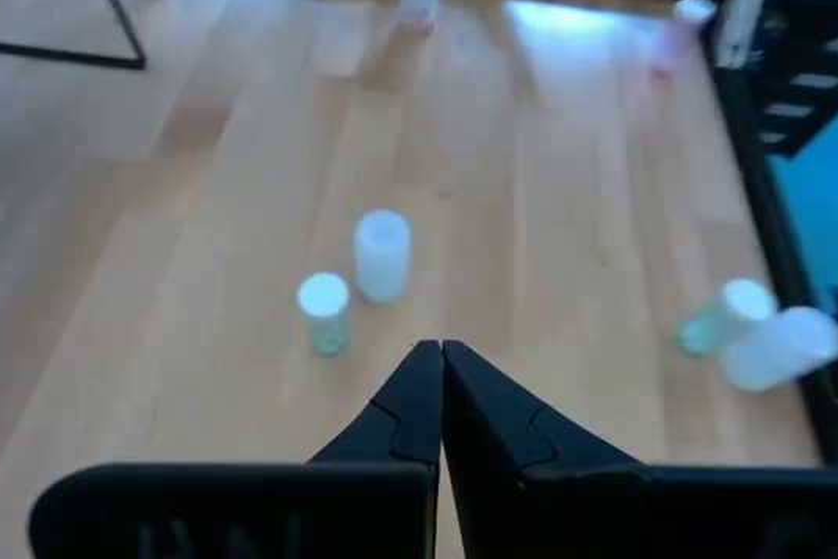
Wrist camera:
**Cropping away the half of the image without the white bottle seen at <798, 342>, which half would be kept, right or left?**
right

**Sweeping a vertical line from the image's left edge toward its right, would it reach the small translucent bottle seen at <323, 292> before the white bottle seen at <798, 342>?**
yes

